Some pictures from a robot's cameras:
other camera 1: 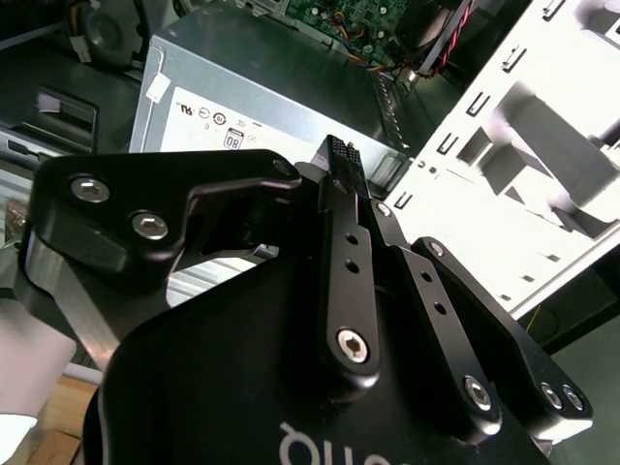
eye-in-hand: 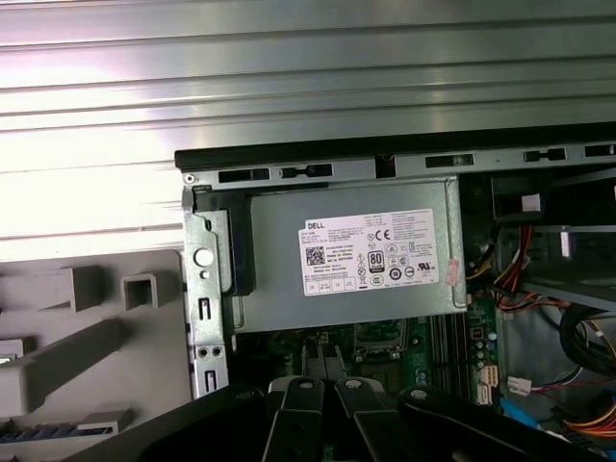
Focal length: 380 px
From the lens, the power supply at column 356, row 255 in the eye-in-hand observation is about 8.5 inches away.
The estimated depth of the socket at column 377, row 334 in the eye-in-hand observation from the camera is 14.2 inches.
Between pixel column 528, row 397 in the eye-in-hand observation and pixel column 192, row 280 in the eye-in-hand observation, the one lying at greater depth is pixel column 528, row 397 in the eye-in-hand observation.
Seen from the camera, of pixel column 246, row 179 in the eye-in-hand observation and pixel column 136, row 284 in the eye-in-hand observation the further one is pixel column 136, row 284 in the eye-in-hand observation.
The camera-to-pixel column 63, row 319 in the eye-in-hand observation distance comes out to 14.1 inches.
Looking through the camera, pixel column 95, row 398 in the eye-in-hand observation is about 14.2 inches away.
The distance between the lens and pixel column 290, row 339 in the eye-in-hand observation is 14.0 inches.
